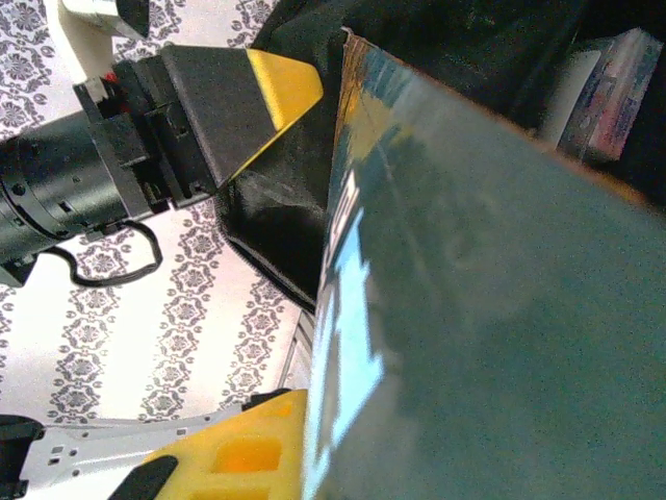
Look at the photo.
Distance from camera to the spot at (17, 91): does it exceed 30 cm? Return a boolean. true
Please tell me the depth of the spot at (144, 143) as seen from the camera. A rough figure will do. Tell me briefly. Somewhere near 17 cm.
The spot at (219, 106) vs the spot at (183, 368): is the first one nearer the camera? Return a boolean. true
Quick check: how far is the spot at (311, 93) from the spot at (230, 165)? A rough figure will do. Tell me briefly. The distance is about 5 cm.
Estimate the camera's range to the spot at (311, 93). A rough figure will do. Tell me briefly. Around 19 cm.
